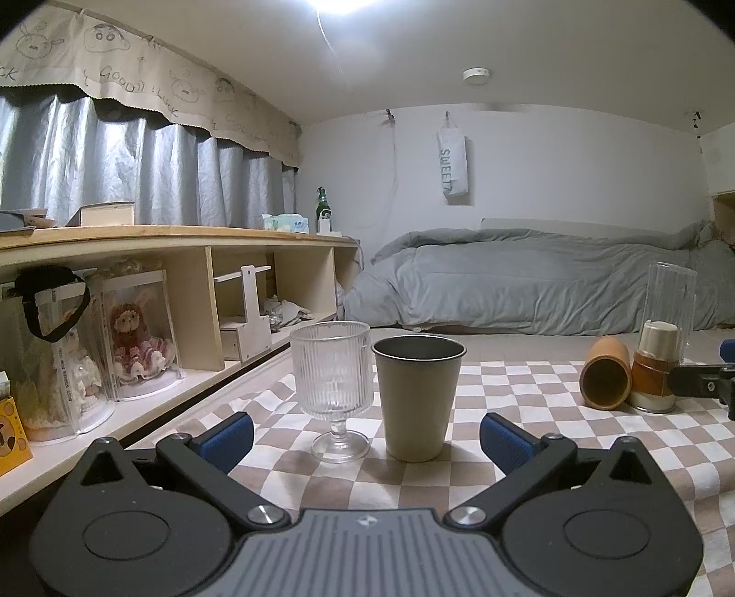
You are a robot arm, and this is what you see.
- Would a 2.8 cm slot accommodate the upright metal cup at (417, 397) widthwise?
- no
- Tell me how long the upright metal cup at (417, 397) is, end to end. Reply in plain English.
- My estimate is 12 cm.
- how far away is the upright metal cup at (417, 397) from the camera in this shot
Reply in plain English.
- Somewhere near 28 cm.
